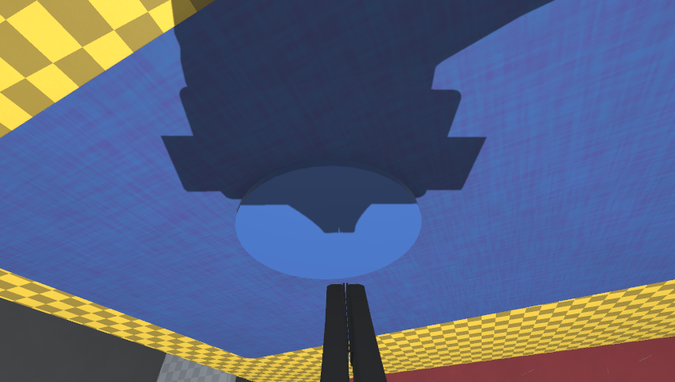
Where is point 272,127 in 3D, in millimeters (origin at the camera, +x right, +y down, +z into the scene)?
(-24, -24, 103)

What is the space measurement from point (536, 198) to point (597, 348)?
52.0 cm

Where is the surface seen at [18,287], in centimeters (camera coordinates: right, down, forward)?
(-21.1, 6.4, 18.2)

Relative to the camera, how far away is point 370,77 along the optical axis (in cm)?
9.1

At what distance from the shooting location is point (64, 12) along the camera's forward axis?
0.249ft

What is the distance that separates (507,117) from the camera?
0.104 meters

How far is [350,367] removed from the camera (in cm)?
36.6

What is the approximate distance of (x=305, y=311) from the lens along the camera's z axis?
22.7 cm

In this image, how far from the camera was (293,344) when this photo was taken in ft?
0.936

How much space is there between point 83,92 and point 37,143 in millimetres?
35

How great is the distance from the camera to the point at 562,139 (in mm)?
113

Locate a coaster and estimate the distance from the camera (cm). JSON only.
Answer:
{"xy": [328, 220], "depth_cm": 13.7}

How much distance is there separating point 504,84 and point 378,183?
5.8 cm

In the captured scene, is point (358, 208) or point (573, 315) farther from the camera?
point (573, 315)

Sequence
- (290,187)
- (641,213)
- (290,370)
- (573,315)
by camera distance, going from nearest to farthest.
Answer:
(290,187)
(641,213)
(573,315)
(290,370)

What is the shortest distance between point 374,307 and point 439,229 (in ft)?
0.353

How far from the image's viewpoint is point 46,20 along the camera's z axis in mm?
77
